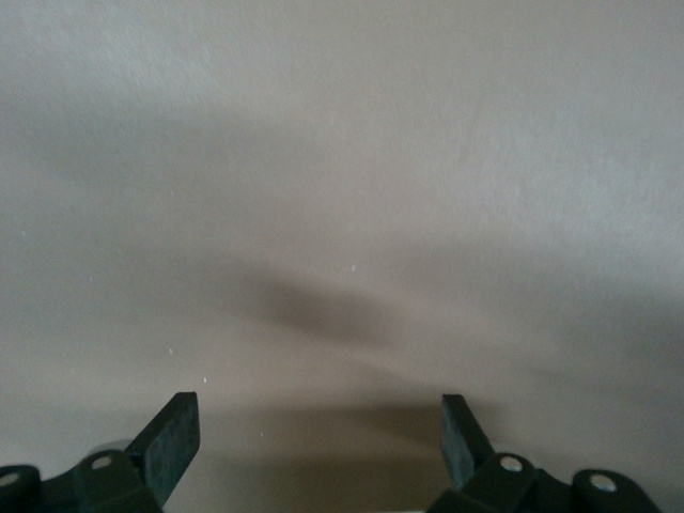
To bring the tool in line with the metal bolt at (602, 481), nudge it right.
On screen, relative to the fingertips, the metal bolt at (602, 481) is lower.
